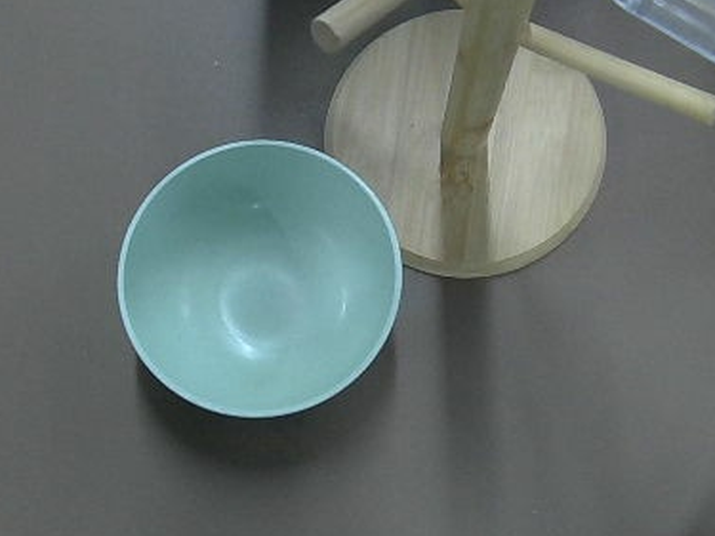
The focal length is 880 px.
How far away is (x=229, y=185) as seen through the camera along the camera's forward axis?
17.70 inches

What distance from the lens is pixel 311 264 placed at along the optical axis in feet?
1.530

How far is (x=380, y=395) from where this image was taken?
1.512 ft

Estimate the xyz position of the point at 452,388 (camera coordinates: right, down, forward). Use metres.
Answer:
(0.050, 0.063, 0.462)

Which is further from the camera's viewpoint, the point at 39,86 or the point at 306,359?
the point at 39,86

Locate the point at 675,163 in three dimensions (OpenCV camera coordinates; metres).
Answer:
(0.174, -0.057, 0.492)

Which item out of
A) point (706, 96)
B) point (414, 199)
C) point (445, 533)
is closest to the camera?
point (706, 96)

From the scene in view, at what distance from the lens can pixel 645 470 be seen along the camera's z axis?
1.480 feet

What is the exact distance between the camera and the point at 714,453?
45.3 cm

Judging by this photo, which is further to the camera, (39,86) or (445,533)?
(39,86)

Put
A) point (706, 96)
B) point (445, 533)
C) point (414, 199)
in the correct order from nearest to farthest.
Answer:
1. point (706, 96)
2. point (445, 533)
3. point (414, 199)

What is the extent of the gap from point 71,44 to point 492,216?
26.3 cm

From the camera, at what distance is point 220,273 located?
46.5 centimetres

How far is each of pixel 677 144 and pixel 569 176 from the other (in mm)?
67

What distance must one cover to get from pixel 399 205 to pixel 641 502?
19.6 cm

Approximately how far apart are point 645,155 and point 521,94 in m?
0.076

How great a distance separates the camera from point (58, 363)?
467 mm

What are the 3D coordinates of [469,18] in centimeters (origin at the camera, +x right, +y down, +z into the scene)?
(4.3, -9.6, 34.6)

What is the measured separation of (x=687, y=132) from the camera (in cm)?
49.6

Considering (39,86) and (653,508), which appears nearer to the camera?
(653,508)

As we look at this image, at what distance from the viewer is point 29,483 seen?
1.479ft

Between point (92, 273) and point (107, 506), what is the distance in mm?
125

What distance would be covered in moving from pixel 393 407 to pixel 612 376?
4.53 inches
